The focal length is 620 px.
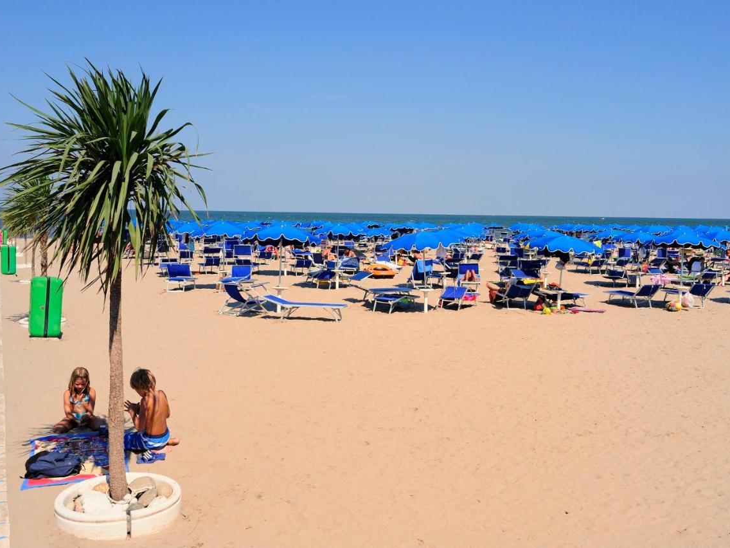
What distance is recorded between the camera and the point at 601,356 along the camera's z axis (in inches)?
343

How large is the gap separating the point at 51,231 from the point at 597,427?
492 centimetres

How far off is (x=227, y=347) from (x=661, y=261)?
53.8 feet

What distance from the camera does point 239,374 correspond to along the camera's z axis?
756 cm

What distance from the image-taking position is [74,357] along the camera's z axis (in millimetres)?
8093

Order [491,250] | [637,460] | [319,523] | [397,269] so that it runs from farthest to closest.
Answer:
[491,250], [397,269], [637,460], [319,523]

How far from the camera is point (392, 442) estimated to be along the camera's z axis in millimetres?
5436

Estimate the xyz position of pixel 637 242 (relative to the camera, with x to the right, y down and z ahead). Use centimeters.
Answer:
(1031, -120, 2321)

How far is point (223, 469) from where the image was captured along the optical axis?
4791 millimetres

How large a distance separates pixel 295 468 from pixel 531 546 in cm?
191

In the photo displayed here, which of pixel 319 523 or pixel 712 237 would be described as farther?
pixel 712 237

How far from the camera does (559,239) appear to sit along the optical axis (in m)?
13.1

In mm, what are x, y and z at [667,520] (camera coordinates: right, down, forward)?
(2035, 1655, 4106)

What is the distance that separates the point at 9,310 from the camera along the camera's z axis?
11555mm

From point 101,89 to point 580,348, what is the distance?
25.1ft

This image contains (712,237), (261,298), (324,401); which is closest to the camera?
(324,401)

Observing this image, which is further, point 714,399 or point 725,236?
point 725,236

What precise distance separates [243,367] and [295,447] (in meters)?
2.80

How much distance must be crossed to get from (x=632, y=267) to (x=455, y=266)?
8370 mm

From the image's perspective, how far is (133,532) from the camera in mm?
3763

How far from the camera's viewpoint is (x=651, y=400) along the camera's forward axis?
668cm

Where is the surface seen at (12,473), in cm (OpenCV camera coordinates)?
(-254, 143, 454)
